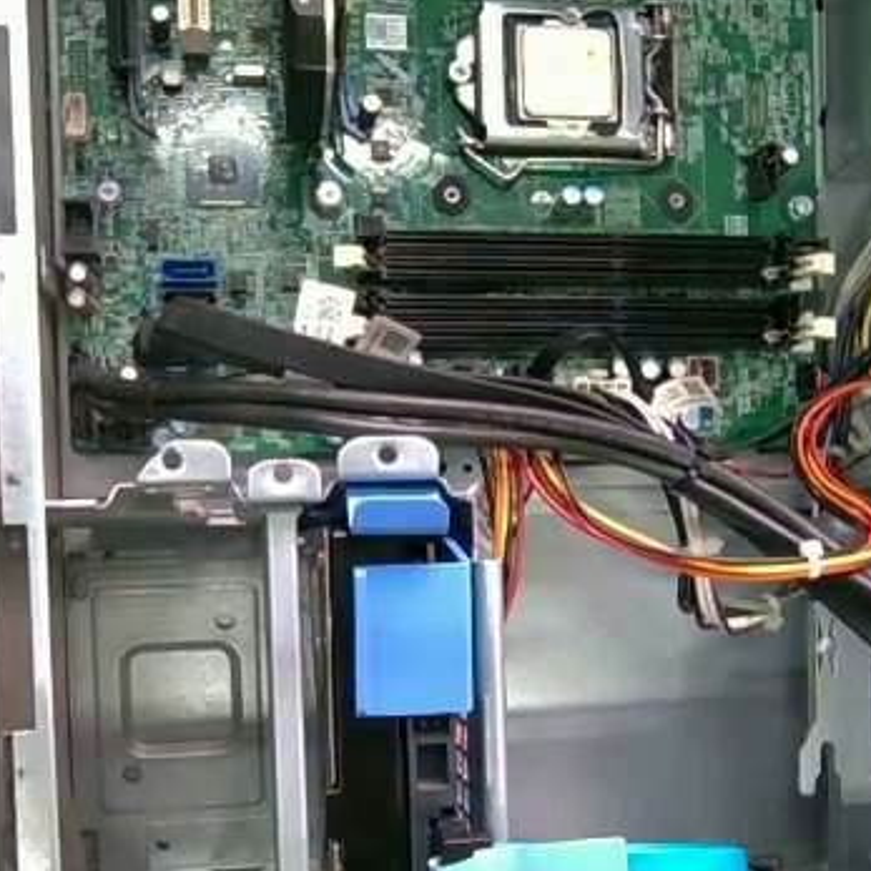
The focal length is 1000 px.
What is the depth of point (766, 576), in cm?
24.5
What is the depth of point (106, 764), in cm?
31.7
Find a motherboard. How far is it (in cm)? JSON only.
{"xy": [455, 161], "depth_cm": 31.7}
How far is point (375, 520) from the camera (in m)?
0.17
